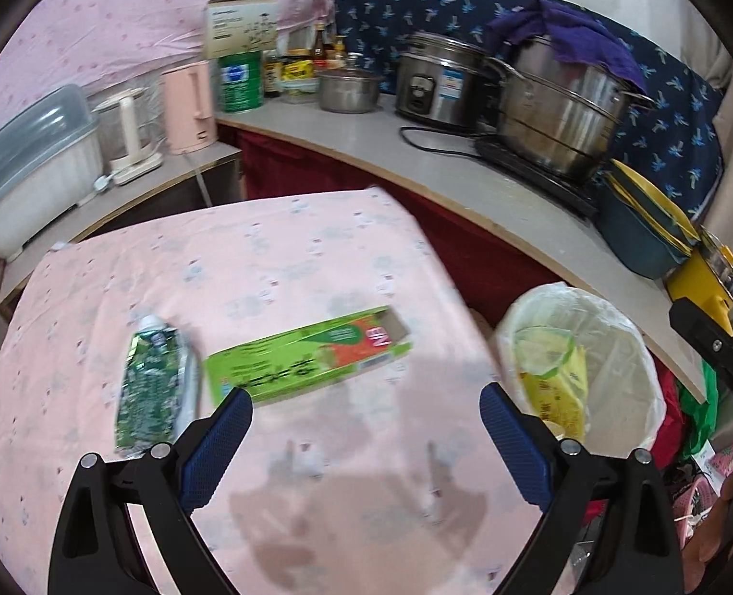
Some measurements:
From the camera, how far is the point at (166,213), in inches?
21.2 in
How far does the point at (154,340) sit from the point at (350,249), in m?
0.232 m
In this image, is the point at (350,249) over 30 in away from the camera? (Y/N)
N
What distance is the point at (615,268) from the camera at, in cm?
36.4 cm
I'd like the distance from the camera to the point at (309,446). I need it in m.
0.195 m
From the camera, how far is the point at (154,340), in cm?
20.2 cm
